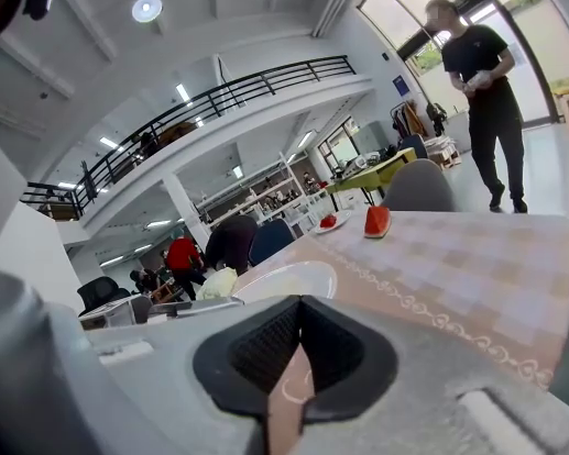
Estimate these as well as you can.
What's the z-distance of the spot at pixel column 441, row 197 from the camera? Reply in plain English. Estimated at 44 centimetres.
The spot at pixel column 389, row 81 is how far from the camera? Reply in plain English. 257 centimetres, roughly.
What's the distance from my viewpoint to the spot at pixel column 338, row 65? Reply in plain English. Approximately 302 centimetres.
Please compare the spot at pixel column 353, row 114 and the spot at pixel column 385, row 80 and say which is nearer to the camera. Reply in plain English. Should be the spot at pixel column 385, row 80.
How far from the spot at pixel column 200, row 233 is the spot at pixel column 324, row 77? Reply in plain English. 435 centimetres
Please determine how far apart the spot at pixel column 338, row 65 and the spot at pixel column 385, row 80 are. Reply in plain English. Around 134 centimetres, point to point.
